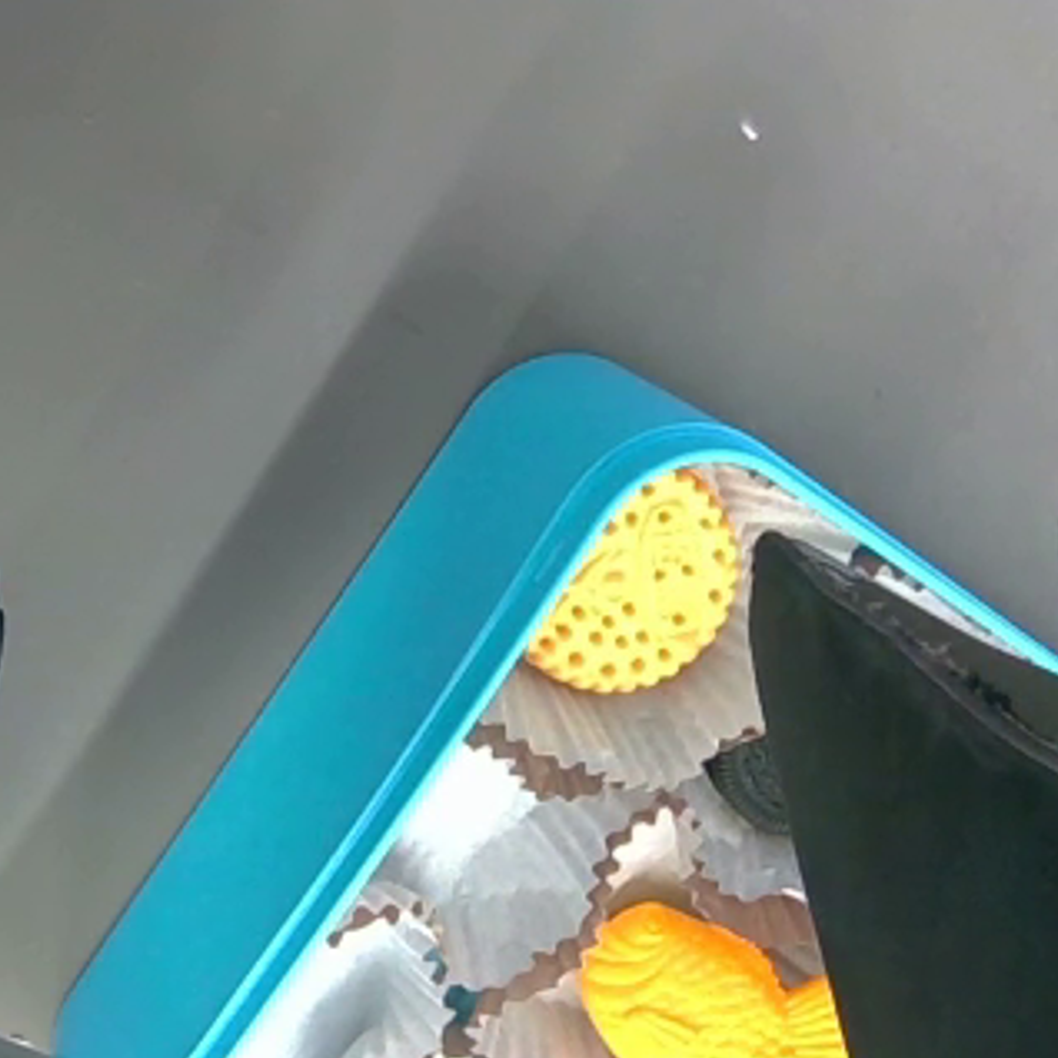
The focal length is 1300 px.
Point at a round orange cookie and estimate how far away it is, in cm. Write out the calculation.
Location: (640, 590)
Edges: (588, 689), (719, 497)
Size in the image = sqrt((719 - 588)^2 + (689 - 497)^2) = 232 px
Physical size: about 4.4 cm
Depth = focal length * physical size / size in the image = 1300 * 4.4 / 232 = 24.7 cm
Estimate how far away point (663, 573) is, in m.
0.244
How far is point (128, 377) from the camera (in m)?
0.227
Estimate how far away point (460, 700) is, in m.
0.196
